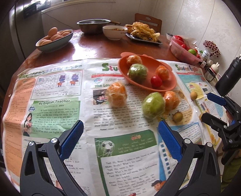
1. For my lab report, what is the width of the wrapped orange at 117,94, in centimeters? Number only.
3.3
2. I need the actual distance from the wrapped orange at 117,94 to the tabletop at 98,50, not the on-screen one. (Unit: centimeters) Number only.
23.2
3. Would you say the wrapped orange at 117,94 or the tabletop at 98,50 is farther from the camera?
tabletop
